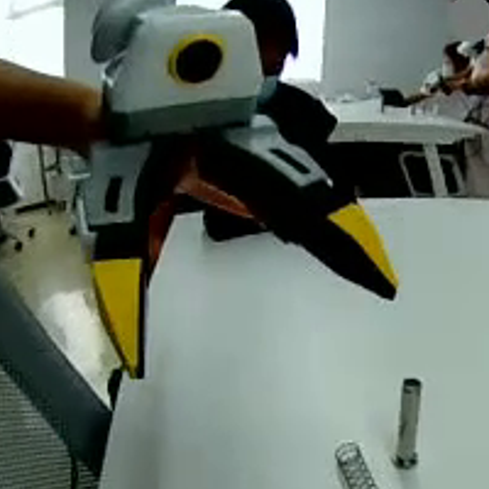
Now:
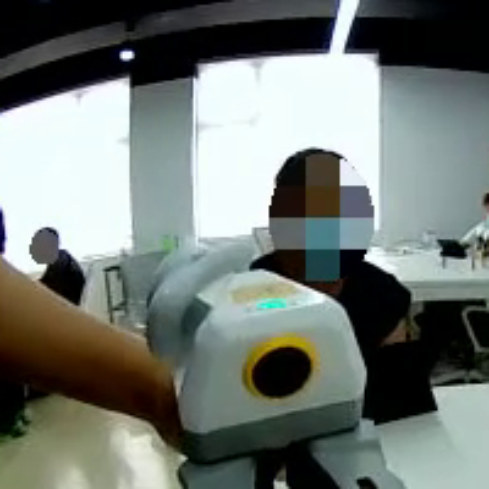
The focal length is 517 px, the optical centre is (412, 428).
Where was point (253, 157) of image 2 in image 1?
hidden
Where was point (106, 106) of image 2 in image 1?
out of view
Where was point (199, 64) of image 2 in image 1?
out of view
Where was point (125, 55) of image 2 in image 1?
out of view
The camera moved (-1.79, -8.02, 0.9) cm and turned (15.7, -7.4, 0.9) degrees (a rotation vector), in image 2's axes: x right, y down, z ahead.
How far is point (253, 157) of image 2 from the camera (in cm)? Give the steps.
Same point in image 1: hidden, so can't triangulate
Estimated depth: about 402.6 cm
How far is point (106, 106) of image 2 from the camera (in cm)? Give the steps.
Same point in image 1: out of view, so can't triangulate
Estimated depth: about 346.9 cm
